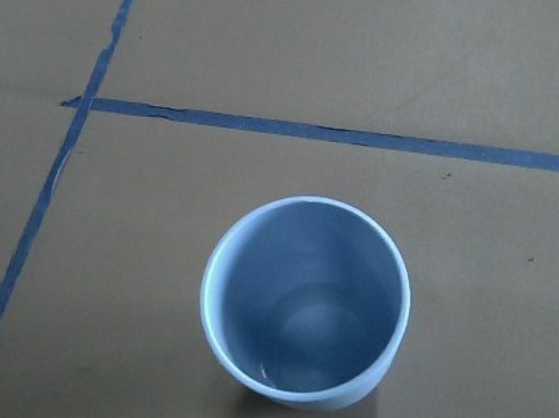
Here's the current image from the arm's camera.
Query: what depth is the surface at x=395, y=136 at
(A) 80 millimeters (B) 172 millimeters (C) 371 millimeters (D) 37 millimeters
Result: C
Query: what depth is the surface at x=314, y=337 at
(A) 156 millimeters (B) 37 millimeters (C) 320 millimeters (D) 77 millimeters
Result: C
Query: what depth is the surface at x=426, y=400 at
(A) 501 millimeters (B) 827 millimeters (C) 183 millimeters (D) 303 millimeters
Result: D
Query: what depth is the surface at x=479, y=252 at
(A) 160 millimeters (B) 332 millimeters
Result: B
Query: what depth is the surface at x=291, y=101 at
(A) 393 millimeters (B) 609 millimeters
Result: A
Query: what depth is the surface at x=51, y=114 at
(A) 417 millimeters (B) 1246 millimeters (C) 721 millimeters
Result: A
